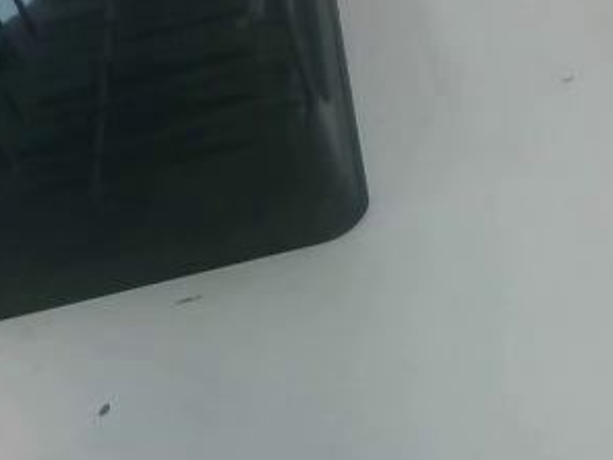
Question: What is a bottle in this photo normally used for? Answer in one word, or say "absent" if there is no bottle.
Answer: Absent

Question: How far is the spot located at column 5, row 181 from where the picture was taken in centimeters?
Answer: 40.6 centimetres.

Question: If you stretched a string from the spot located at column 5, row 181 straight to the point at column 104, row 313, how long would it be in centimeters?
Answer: 6.0 centimetres.

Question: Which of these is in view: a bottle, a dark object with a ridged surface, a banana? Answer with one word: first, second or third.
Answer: Second

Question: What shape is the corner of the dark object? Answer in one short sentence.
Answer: The corner is rounded.

